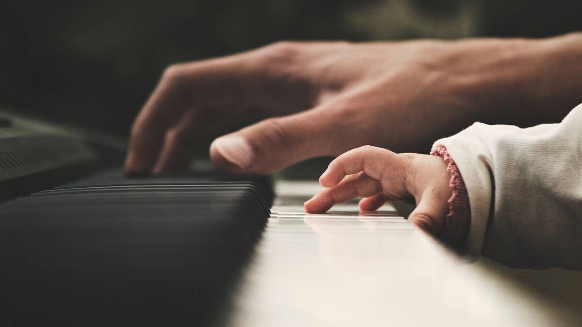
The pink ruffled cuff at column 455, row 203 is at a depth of 37 centimeters.
